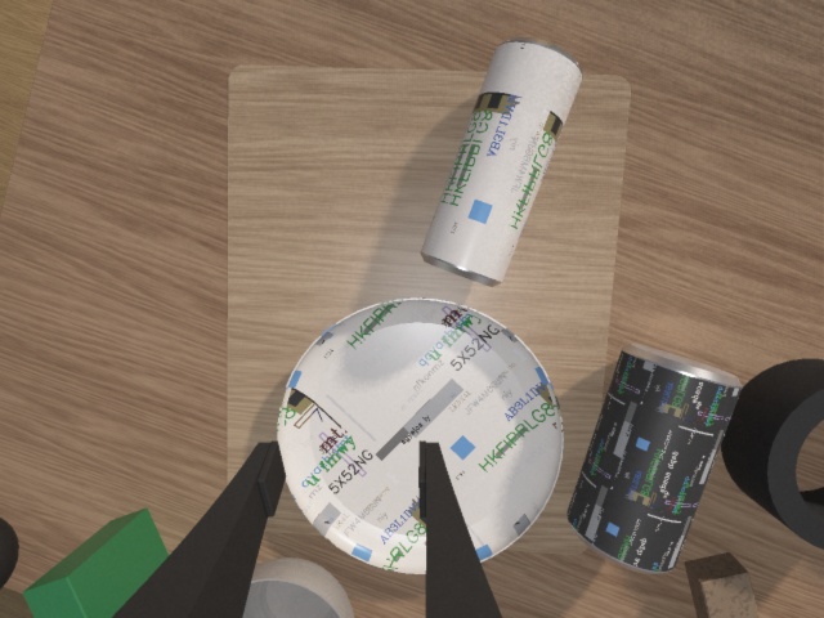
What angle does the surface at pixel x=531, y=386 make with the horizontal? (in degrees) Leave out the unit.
24
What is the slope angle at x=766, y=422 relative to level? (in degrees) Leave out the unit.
90
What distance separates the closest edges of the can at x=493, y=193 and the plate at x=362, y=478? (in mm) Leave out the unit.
17
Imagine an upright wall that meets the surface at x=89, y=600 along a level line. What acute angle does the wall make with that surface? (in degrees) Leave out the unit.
0
